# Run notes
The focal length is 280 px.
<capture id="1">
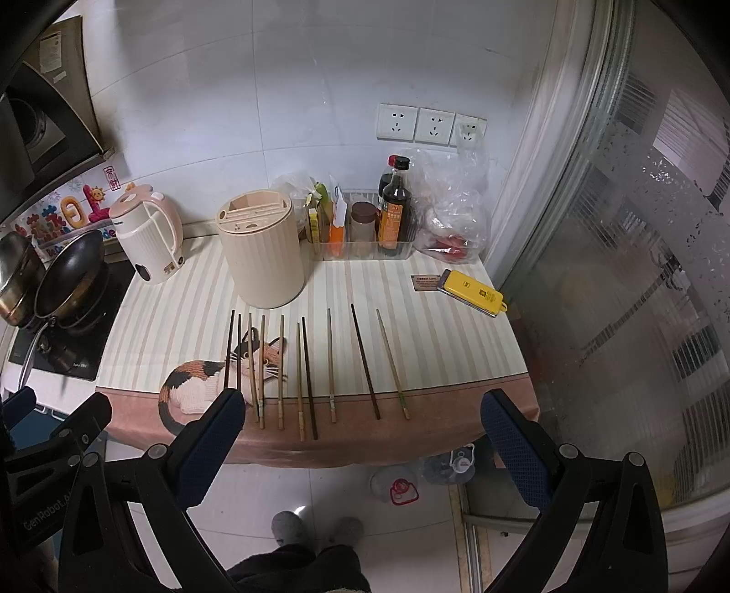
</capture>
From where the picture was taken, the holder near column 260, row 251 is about 46 cm away.
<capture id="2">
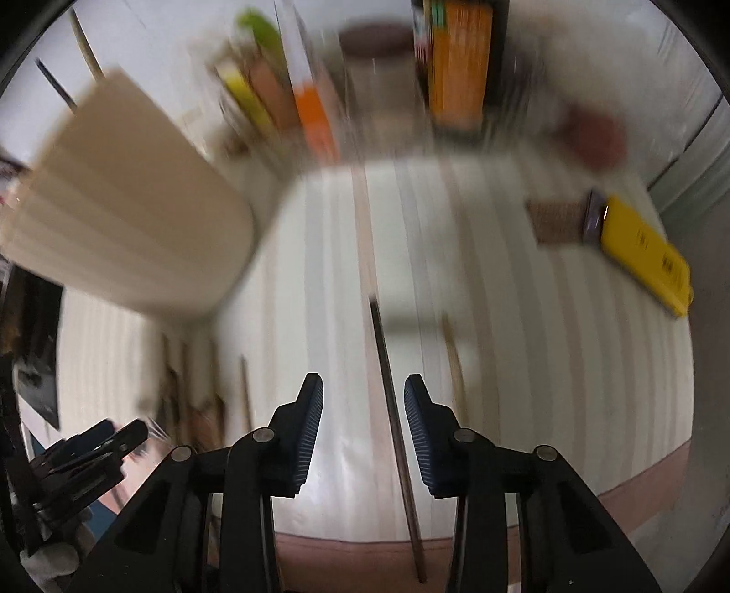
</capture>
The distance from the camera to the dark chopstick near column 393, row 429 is 19 cm.
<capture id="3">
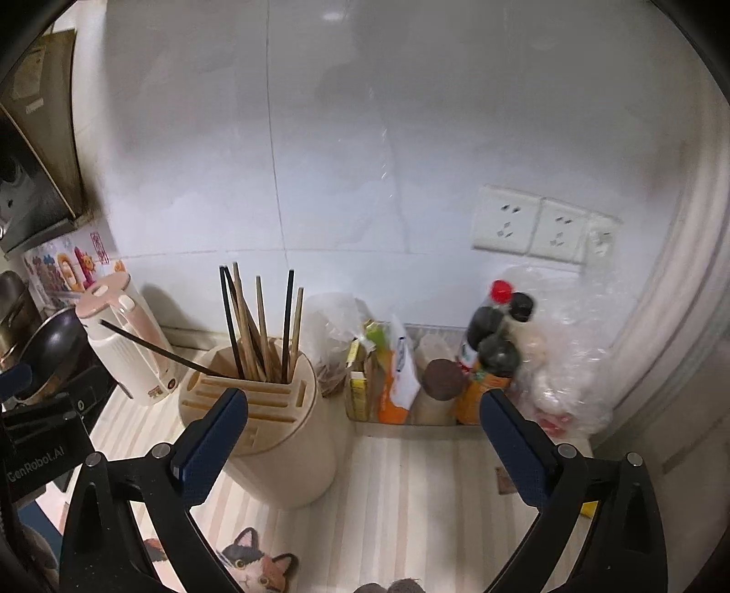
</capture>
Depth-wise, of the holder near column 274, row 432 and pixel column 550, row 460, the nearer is pixel column 550, row 460.
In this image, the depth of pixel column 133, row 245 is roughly 40 cm.
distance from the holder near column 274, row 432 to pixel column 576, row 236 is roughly 46 cm
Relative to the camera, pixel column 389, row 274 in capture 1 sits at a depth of 67 cm.
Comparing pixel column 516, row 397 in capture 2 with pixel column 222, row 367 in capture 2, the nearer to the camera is pixel column 516, row 397 in capture 2.
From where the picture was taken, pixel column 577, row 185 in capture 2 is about 20 cm away.
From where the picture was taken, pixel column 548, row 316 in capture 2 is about 19 cm away.
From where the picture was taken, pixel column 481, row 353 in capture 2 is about 19 cm away.
